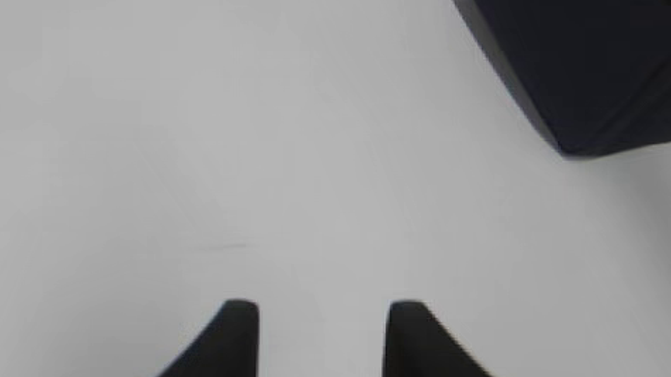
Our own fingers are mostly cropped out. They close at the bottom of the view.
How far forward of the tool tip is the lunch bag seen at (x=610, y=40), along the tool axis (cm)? About 34.1 cm
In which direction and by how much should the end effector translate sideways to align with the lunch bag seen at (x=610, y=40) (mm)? Right: 181 mm
